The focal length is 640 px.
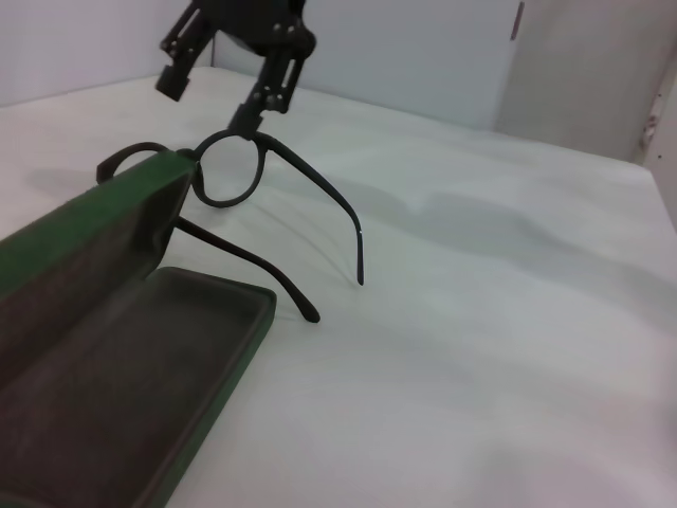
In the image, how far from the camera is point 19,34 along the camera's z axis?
567 mm

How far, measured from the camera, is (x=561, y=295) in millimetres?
417

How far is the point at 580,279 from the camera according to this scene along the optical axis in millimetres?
444

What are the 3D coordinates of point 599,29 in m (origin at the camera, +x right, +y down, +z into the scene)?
(0.682, -0.582, 1.660)

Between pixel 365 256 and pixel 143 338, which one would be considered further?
pixel 365 256

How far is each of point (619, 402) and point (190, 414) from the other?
0.21 m

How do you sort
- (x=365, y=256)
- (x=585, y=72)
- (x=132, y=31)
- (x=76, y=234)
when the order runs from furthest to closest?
(x=585, y=72) → (x=132, y=31) → (x=365, y=256) → (x=76, y=234)

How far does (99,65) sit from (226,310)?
46.5cm

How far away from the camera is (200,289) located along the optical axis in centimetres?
33.5

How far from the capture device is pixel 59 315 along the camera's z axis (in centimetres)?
24.7

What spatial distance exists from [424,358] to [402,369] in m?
0.02

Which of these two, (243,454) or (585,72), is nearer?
(243,454)

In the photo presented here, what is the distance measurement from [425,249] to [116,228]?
0.25 metres

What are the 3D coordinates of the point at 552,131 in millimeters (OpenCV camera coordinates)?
(603, -342, 1769)

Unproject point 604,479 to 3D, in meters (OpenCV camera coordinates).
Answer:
(0.111, 0.091, 0.265)

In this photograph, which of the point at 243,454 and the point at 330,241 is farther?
the point at 330,241

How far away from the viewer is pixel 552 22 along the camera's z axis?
1661mm

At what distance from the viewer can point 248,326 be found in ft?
1.02

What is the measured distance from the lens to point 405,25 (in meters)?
0.81

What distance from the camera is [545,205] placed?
580 mm

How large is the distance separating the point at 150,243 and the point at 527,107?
5.281 ft

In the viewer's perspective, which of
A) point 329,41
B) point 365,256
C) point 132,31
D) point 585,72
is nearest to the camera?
point 365,256

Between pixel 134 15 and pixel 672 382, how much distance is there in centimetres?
63.4
